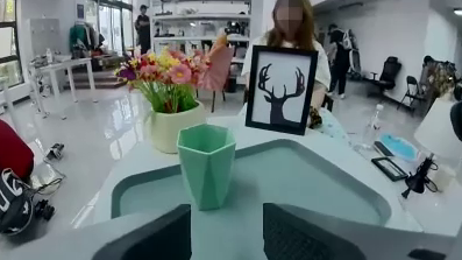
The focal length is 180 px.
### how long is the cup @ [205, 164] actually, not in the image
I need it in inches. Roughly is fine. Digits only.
4

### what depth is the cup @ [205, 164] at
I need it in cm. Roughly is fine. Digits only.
17

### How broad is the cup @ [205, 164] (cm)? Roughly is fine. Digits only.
5

